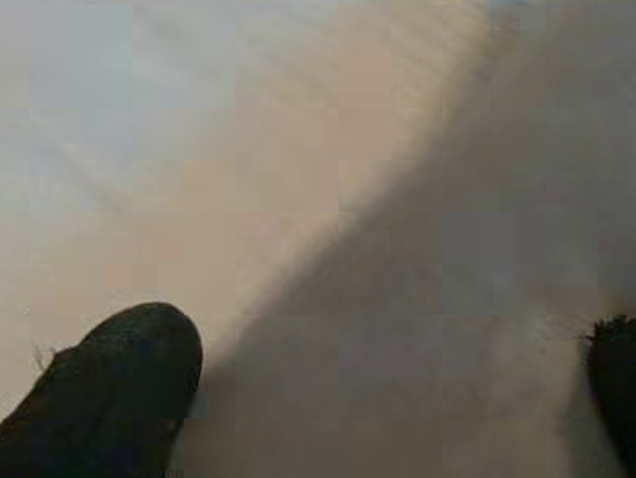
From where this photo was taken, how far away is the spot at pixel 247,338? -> around 105 mm
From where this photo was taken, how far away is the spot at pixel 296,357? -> around 105 mm
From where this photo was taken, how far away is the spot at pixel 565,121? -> around 115 mm
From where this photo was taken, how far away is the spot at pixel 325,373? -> around 108 mm
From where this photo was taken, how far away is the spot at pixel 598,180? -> around 117 mm
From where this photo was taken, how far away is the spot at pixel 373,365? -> around 108 mm
